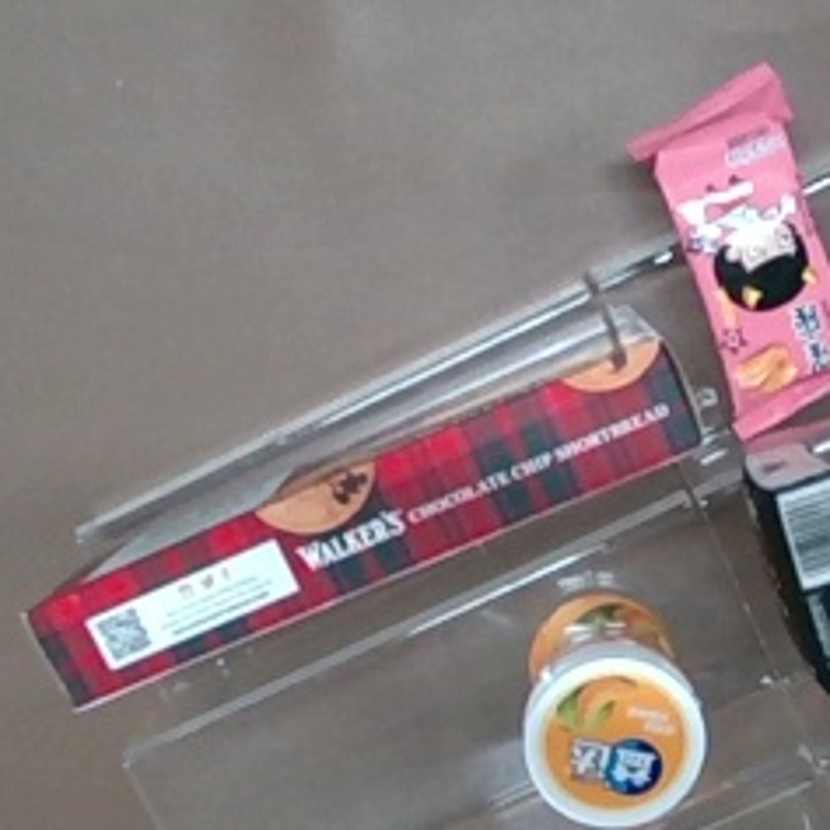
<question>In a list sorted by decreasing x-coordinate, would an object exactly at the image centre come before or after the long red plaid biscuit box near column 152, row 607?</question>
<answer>Before.</answer>
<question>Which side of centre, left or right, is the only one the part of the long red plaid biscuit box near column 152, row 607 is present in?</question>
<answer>Left.</answer>
